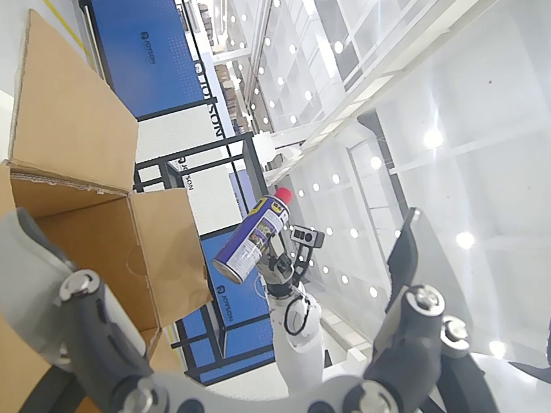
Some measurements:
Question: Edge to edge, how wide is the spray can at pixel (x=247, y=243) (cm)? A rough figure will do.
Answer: About 6 centimeters, judging by the image.

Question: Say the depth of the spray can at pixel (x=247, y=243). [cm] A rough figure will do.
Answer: Maybe 52 centimeters.

